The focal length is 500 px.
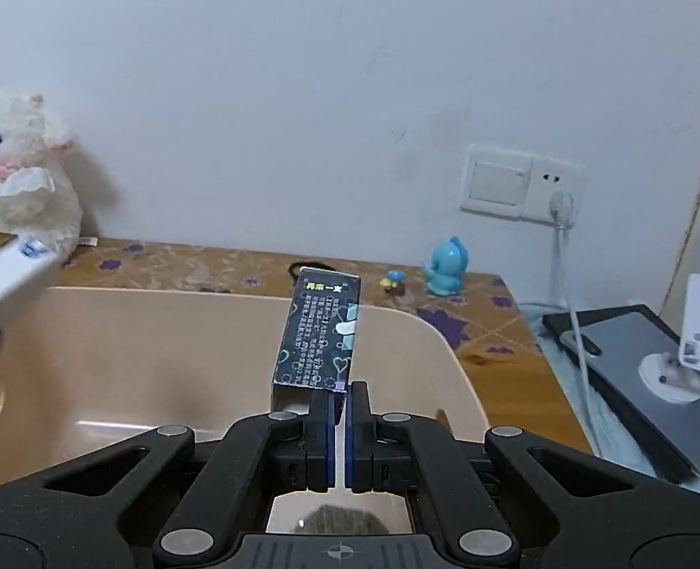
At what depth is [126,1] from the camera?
52.0cm

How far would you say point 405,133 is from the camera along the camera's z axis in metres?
0.617

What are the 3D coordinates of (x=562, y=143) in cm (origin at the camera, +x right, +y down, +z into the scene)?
(28.8, -18.9, 62.3)

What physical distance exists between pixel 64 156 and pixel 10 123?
4.88 inches

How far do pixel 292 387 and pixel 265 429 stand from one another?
0.034 m

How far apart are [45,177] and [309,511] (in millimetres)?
489

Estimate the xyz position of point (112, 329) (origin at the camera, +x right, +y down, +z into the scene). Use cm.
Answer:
(-16.7, 3.2, 32.8)

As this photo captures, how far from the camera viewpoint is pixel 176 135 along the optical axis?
608 millimetres

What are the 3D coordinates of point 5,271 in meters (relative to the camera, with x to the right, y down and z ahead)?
(-0.139, -0.005, 0.170)

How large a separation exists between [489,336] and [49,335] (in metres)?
0.441

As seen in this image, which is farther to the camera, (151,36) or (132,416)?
(151,36)

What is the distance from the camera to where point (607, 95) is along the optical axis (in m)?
0.590

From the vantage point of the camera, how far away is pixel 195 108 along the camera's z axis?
593mm

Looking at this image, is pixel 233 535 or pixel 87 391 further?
pixel 87 391

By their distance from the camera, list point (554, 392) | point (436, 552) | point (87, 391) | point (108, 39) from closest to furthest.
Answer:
point (436, 552), point (87, 391), point (554, 392), point (108, 39)

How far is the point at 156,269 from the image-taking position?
0.600 metres

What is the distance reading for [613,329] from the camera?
2.143 feet

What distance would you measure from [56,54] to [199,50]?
20.7 centimetres

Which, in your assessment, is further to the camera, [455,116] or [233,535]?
[455,116]

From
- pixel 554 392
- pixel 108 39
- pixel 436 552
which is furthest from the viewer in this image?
pixel 108 39

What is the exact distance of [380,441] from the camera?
101mm

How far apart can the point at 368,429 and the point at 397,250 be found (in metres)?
0.593

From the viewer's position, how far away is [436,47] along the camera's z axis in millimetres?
566
